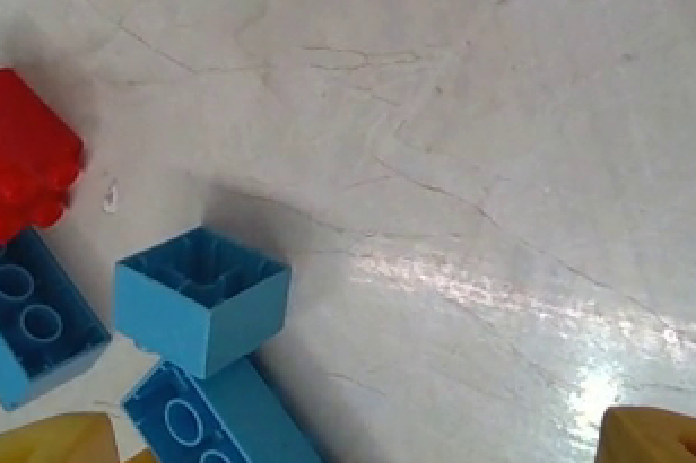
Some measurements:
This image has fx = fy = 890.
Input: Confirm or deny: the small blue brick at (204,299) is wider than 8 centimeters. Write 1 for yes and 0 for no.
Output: 0
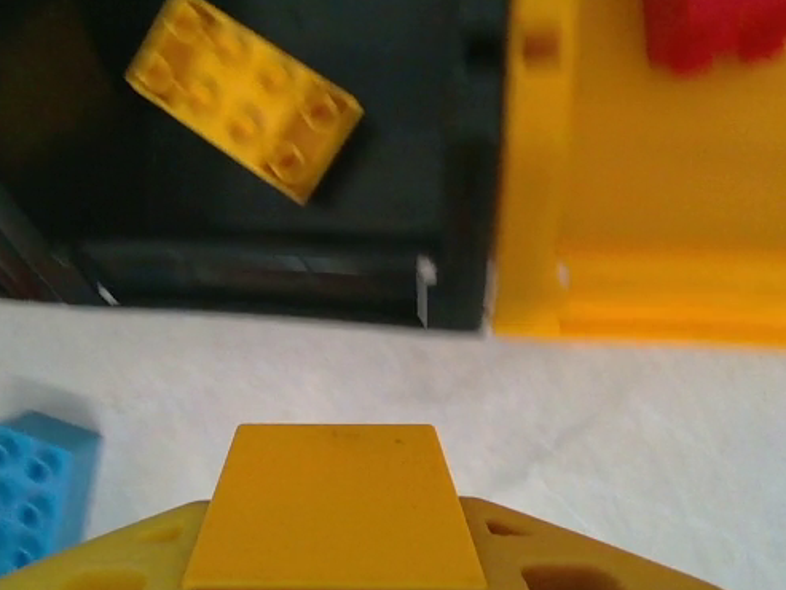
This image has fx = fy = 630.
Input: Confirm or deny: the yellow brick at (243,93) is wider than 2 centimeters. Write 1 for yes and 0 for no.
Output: 1
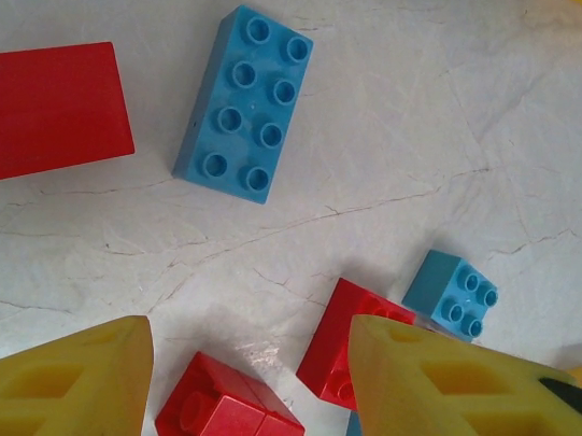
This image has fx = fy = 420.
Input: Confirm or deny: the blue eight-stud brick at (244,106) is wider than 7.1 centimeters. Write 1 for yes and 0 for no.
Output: 0
